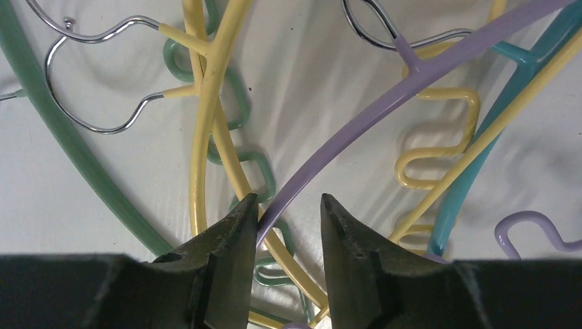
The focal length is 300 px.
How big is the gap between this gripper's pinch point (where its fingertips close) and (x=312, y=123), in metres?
0.040

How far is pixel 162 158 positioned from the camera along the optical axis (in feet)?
0.587

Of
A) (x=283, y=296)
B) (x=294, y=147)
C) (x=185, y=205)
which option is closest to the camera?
(x=294, y=147)

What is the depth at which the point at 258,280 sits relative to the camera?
0.205 meters

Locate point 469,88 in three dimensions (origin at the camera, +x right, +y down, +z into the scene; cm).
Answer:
(8.0, -3.5, 13.3)

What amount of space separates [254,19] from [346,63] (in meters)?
0.048

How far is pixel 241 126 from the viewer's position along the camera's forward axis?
0.160 meters

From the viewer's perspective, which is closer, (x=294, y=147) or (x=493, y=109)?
(x=493, y=109)

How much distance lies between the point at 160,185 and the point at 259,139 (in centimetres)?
7.6

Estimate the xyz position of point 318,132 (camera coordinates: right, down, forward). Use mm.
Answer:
(13, -17, 156)

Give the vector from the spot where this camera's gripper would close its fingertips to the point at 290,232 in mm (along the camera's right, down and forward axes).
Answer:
(0, 26, 38)

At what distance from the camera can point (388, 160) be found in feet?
0.511

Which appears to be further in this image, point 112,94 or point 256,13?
point 112,94

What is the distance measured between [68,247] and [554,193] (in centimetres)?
32.3

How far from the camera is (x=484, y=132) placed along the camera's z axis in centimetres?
12.2

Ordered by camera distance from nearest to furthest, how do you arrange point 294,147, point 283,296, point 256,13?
point 256,13, point 294,147, point 283,296

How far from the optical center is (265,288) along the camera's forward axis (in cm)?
21.3

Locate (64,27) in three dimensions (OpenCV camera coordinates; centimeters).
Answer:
(-12.0, -7.2, 15.3)

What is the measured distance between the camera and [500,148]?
14.4 centimetres

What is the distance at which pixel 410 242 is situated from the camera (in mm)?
175

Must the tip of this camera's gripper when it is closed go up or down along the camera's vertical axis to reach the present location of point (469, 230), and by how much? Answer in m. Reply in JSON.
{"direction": "down", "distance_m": 0.021}

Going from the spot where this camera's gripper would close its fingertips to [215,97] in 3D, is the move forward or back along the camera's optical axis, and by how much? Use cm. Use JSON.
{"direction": "back", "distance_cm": 2.1}

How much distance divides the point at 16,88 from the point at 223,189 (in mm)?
136

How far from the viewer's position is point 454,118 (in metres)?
0.141

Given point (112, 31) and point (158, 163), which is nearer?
point (112, 31)

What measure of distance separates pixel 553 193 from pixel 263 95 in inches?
6.15

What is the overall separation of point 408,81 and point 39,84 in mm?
199
